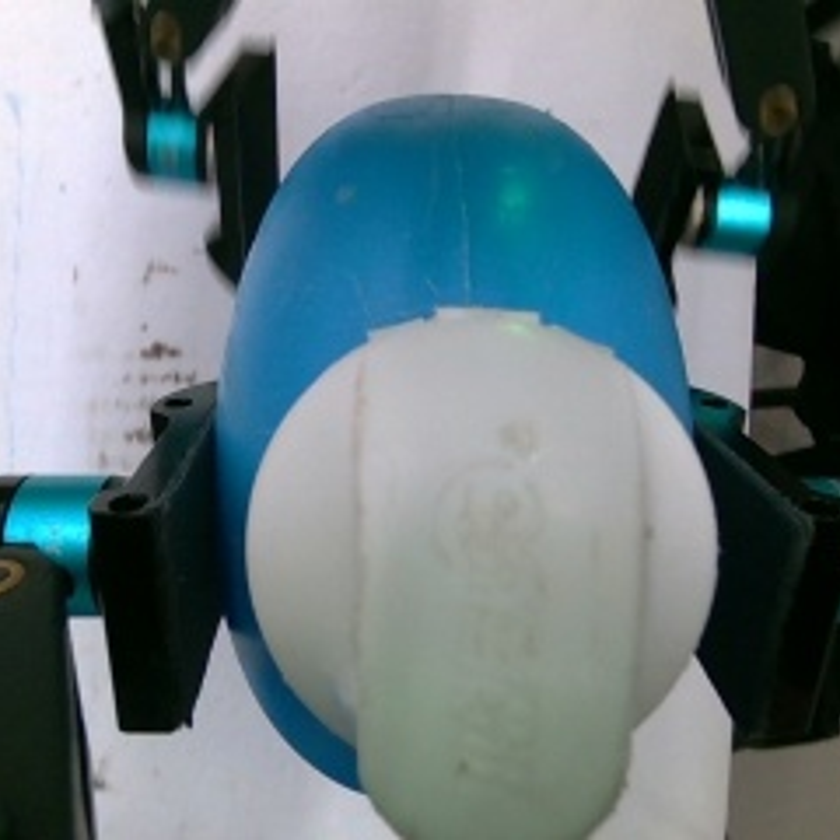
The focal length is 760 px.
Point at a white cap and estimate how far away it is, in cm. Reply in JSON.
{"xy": [481, 519], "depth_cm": 5.4}
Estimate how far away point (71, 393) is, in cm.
31.2
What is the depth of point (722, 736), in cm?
30.7
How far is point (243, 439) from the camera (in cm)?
8.5
